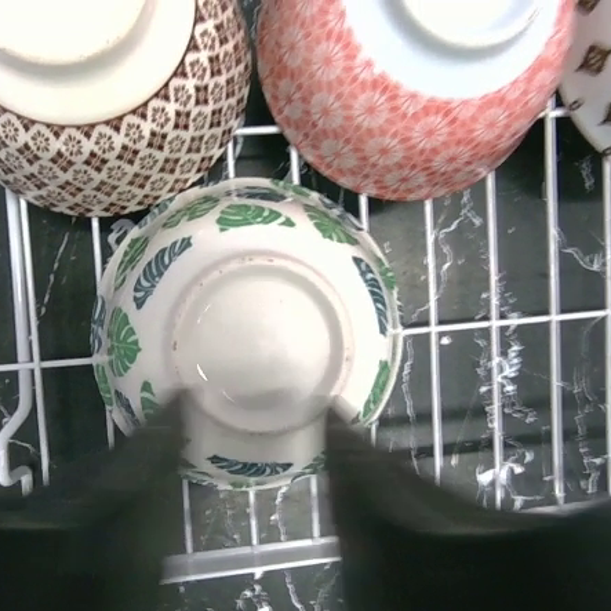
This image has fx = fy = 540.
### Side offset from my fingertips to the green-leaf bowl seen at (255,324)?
right 1 mm

